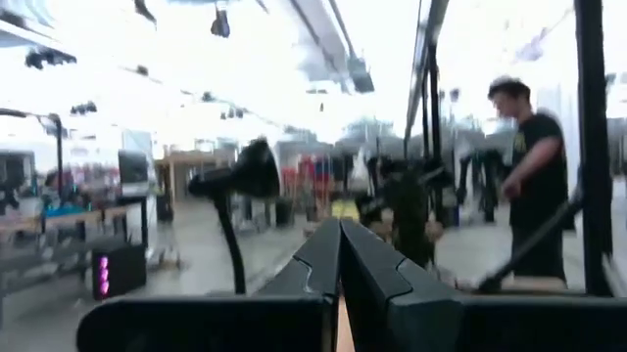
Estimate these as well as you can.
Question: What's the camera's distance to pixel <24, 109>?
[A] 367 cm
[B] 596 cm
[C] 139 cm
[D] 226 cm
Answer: [A]

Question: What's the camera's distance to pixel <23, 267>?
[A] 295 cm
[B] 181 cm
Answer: [A]

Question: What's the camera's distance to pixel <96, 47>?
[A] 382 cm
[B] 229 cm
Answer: [A]

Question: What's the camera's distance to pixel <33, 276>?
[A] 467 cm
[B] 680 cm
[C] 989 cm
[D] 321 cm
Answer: [D]

